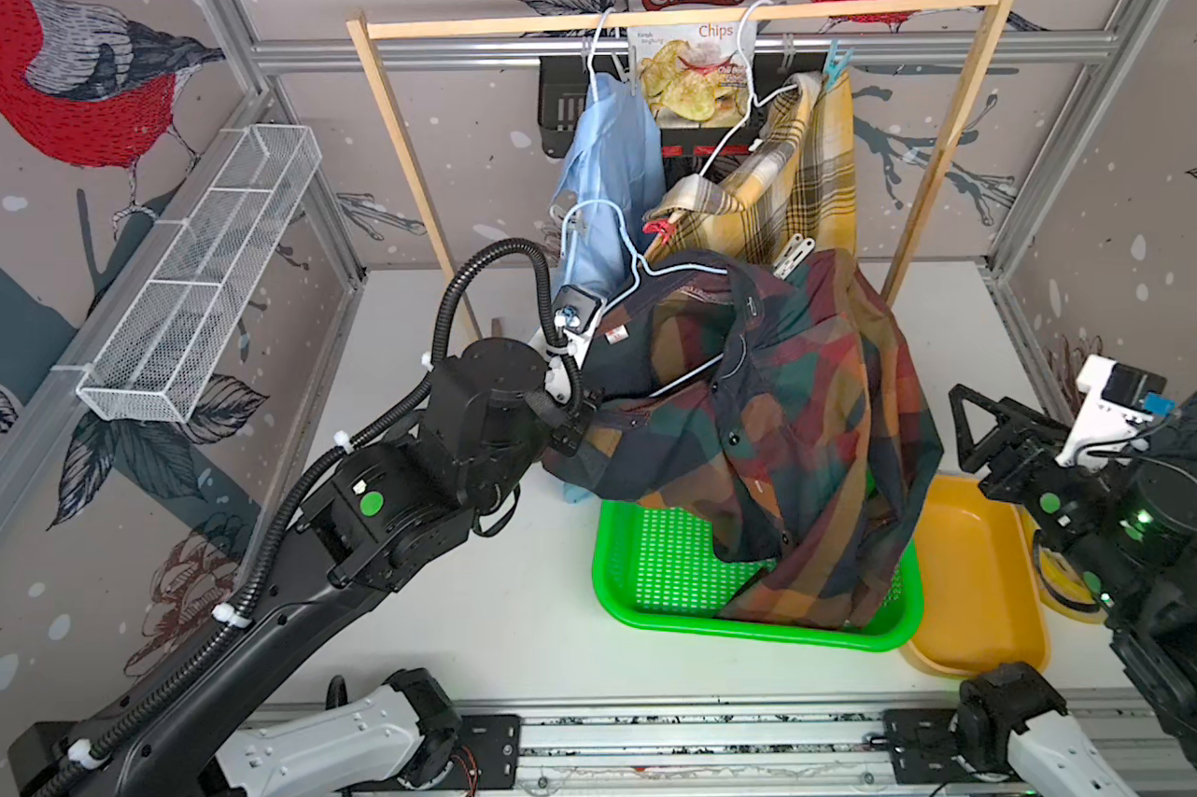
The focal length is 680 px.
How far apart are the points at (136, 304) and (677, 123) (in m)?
0.65
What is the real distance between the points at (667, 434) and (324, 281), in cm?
79.9
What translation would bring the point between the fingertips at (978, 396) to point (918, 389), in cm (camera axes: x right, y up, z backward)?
0.0, -0.8, -13.8
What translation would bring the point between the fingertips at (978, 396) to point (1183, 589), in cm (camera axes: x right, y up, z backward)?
3.3, -10.2, 19.9
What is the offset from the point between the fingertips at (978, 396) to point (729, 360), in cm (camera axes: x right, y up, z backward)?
-23.1, 3.3, -1.0
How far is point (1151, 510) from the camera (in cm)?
43.1
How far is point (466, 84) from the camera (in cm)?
102.3
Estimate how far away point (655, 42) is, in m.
0.89
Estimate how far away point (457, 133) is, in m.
1.09
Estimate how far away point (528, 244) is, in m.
0.44
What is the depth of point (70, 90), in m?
0.69
